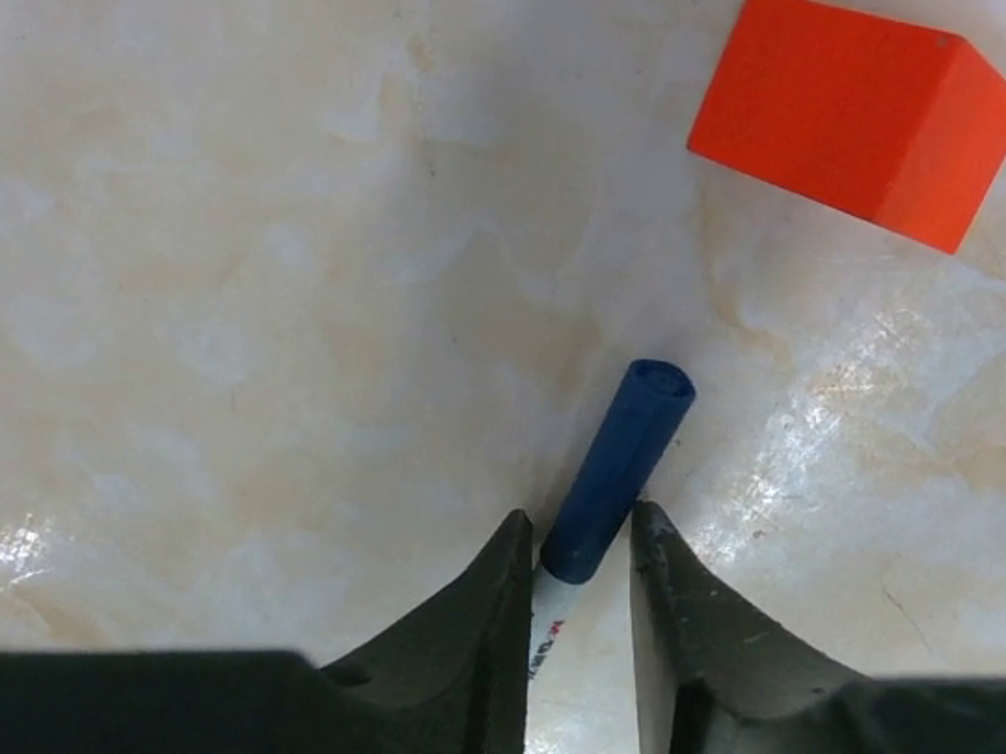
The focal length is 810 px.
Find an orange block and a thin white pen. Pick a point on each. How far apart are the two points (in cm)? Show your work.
Orange block: at (854, 110), depth: about 10.8 cm
Thin white pen: at (552, 613), depth: about 15.8 cm
Gap in the image plane: about 9.1 cm
Depth gap = 15.8 - 10.8 = 5.0 cm
Total distance = sqrt(gap in the image plane^2 + depth gap^2) = sqrt(9.1^2 + 5.0^2) = 10.4 cm
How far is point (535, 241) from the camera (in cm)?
13.3
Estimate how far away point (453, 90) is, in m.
0.125
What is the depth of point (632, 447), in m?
0.138
